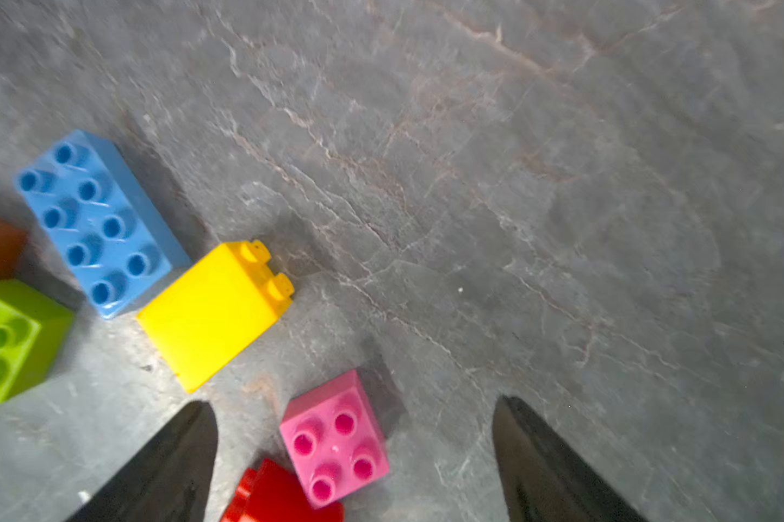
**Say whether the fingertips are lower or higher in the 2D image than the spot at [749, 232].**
Lower

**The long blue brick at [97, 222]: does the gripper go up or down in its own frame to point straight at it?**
Up

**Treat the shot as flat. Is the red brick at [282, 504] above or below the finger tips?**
Below

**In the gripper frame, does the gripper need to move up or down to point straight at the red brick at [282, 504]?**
Down

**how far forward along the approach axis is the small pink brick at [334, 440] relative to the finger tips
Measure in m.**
Roughly 0.023 m

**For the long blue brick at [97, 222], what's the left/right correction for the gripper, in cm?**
Left 9.9 cm

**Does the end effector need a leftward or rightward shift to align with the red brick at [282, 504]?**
Left

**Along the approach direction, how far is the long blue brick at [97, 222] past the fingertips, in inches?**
Roughly 2.3 in

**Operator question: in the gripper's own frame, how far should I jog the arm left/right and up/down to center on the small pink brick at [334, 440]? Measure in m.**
Left 0.008 m / down 0.044 m

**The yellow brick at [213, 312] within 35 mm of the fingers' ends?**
Nope

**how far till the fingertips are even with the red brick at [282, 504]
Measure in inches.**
Roughly 0.5 in

